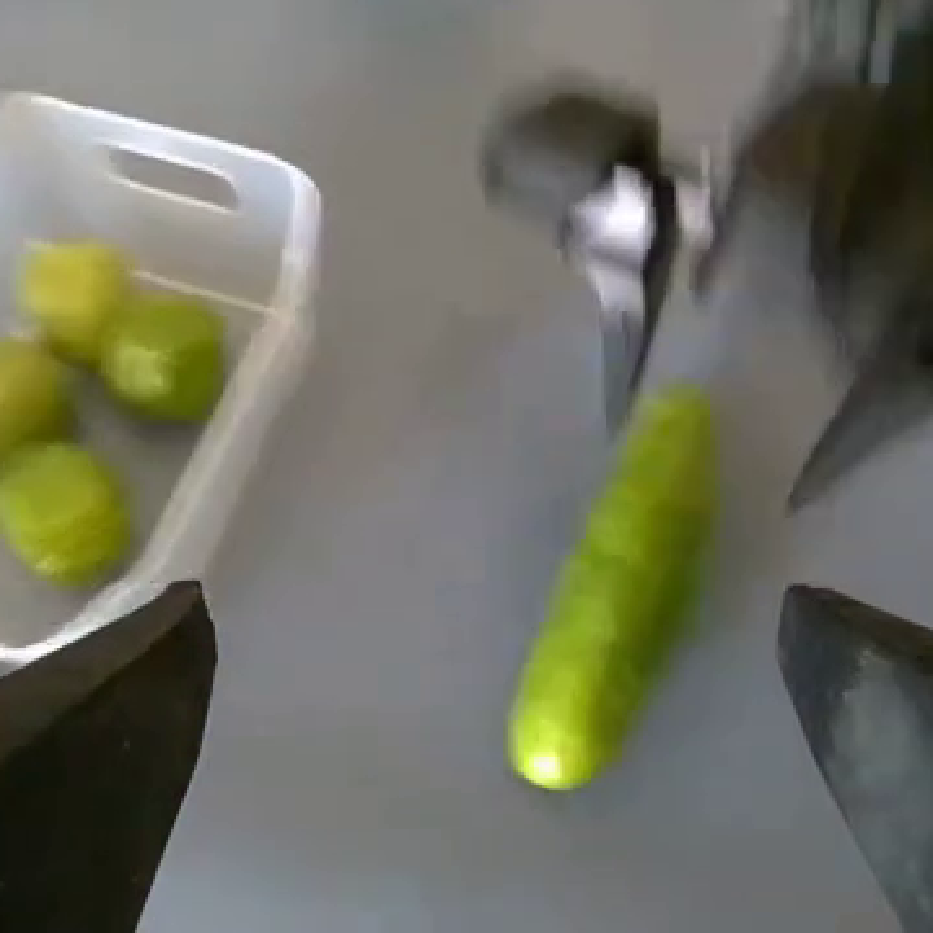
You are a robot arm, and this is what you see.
the small round yellow-green fruit at (60, 496), width
Tell me briefly.
Answer: Approximately 4.1 cm.
What depth would a depth sensor at the camera report for the small round yellow-green fruit at (60, 496)? Tell me briefly.
Answer: 28.5 cm or so.
